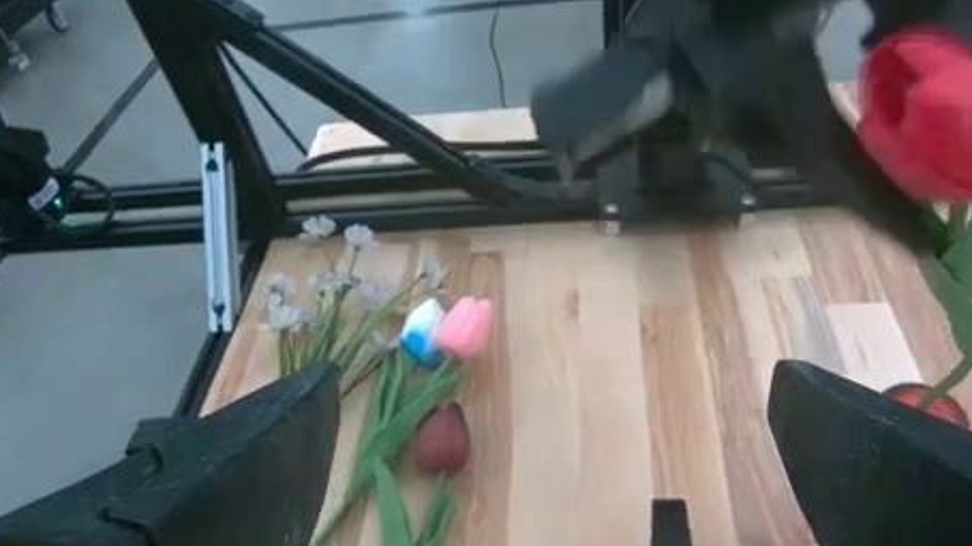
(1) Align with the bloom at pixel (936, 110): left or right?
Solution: Right.
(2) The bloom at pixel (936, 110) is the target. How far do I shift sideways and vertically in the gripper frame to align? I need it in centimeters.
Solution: Go 10.7 centimeters to the right and 3.0 centimeters up.
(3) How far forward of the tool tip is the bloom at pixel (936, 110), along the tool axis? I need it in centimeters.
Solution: About 9.0 centimeters along the axis.
